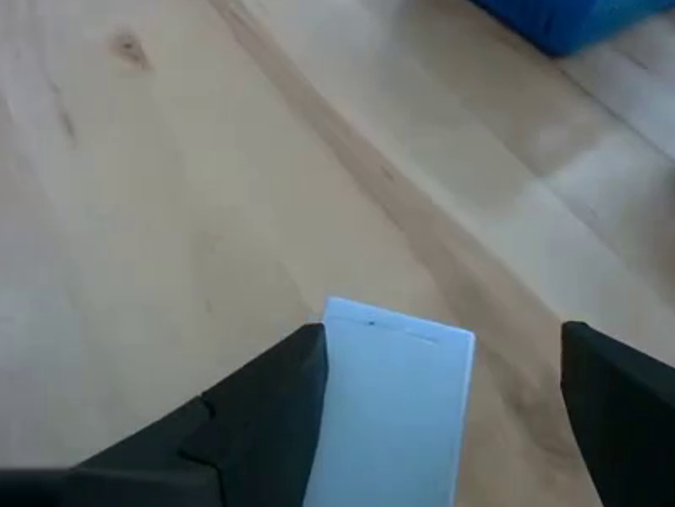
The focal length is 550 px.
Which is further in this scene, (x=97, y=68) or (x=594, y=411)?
(x=97, y=68)

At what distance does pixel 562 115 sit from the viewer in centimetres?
19.1

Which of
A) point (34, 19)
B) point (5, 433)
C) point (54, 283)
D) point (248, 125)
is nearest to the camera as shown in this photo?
point (5, 433)

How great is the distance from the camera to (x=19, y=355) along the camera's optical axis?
12.5cm

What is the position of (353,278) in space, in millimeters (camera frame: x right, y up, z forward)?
(5, -6, 143)

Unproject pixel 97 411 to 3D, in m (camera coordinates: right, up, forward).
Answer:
(-0.049, -0.033, 0.119)

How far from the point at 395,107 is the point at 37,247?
11.2 centimetres

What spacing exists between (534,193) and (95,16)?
15.9 cm

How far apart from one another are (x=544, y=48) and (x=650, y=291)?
0.115 metres

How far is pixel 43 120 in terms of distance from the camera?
167 millimetres

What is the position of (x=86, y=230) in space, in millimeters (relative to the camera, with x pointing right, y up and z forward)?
(-62, 6, 145)

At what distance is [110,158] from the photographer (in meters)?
0.161

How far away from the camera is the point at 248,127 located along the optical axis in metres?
0.173

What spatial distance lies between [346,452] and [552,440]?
0.052m

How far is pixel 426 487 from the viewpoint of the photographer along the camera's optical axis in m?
0.097

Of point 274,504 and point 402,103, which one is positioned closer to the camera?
point 274,504

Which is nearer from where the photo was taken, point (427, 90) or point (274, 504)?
point (274, 504)

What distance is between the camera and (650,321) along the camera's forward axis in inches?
5.59

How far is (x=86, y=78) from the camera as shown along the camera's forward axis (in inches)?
7.05

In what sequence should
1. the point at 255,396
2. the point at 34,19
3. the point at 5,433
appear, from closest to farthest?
the point at 255,396
the point at 5,433
the point at 34,19

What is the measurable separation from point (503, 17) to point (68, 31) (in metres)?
0.162

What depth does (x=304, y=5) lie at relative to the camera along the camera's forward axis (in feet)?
0.707
